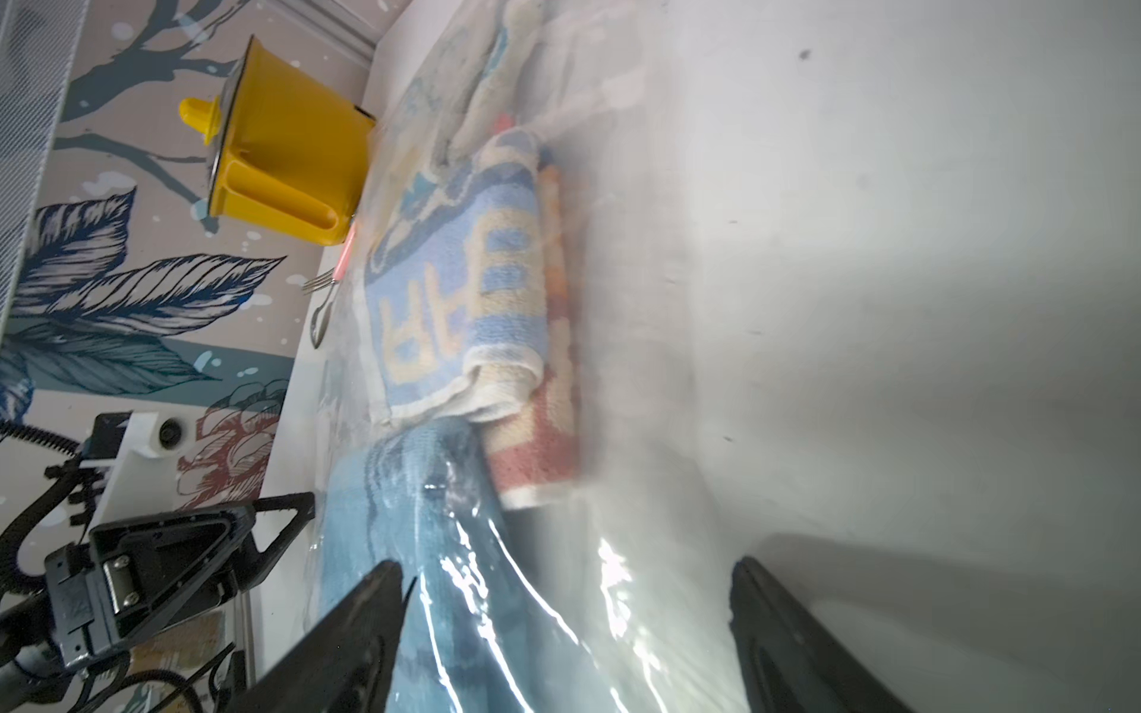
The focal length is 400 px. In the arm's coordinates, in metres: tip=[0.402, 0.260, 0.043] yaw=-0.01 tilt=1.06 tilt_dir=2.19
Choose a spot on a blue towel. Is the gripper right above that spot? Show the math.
Blue towel: at (410, 506)
Where the gripper would land: (649, 565)
Offset right in the picture ≈ -0.075 m
Offset up in the picture ≈ 0.013 m
Picture right, in the arm's axes = (cos(yaw), sin(yaw)) = (cos(-0.01), sin(-0.01)) = (1.000, -0.010)
Picture up, in the arm's axes = (-sin(yaw), cos(yaw)) = (0.010, 1.000)
Move = offset right × picture right + offset up × picture up = -0.075 × (1.000, -0.010) + 0.013 × (0.010, 1.000) = (-0.075, 0.014) m
Target = tip + move = (0.402, 0.260) + (-0.075, 0.014) = (0.327, 0.274) m
Length of the move = √((-0.075)² + 0.014²) = 0.076 m
Lined up (within 0.02 m)? 0.076 ≥ 0.02, so no
